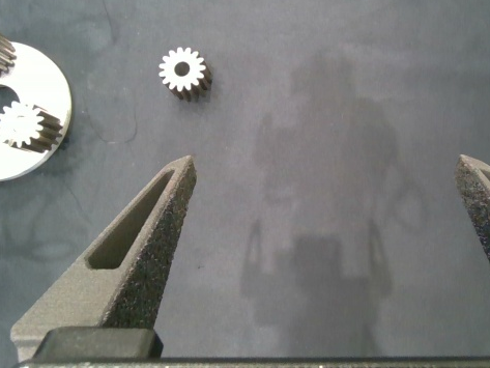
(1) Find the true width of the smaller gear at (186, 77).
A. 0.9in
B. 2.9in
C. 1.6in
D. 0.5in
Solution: C.
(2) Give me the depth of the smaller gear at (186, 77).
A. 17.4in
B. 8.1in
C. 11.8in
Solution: C.
